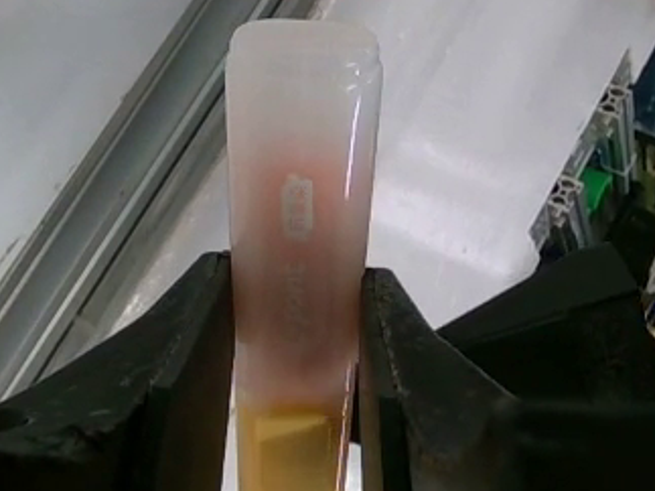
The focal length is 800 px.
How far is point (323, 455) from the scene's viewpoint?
0.16 m

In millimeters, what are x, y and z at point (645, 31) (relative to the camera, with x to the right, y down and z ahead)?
(370, -249, 906)

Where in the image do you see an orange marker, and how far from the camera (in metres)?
(299, 161), 0.127 metres

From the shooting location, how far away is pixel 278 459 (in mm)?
160

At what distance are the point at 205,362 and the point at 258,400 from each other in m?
0.04

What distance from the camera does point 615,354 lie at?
18.2cm

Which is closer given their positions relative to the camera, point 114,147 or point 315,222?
point 315,222

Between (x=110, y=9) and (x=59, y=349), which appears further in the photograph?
(x=59, y=349)

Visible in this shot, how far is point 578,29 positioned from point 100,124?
0.54m

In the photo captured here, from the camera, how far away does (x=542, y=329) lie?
177 mm

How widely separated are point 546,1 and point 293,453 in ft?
1.82

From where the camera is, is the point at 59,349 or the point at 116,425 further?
the point at 59,349

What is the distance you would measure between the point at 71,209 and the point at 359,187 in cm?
21.6

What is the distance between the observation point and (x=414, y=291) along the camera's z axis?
0.65 metres

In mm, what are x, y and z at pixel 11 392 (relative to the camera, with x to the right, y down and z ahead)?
(-131, 60, 334)

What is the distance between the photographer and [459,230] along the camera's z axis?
26.48 inches

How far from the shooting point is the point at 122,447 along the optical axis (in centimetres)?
7.0

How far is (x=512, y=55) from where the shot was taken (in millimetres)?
612
